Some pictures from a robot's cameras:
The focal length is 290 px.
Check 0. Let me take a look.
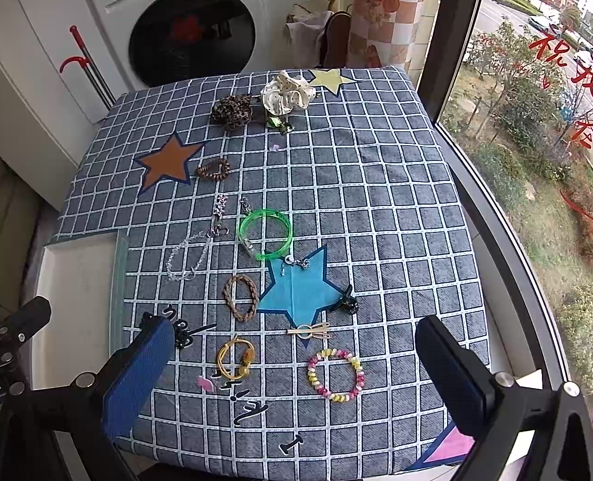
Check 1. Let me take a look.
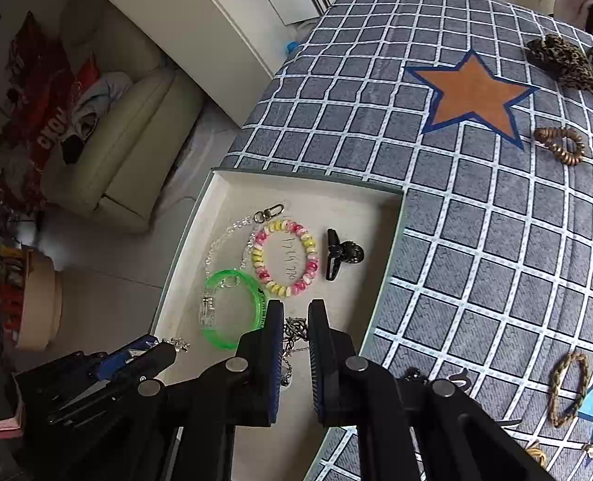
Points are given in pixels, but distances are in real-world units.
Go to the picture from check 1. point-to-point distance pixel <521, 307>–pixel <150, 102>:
111.8 cm
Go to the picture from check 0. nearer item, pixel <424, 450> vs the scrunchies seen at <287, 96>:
pixel <424, 450>
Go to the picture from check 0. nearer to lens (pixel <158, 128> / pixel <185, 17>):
pixel <158, 128>
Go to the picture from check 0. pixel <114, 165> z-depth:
49.2 cm
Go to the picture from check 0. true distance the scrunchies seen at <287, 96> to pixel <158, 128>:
29.0 cm
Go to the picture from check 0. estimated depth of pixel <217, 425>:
30.0 cm
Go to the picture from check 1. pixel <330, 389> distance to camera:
6.8 cm
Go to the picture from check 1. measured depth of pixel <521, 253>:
18.1 cm
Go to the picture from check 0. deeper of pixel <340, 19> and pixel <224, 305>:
pixel <340, 19>
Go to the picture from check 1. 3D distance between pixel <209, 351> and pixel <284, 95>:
31.9 cm
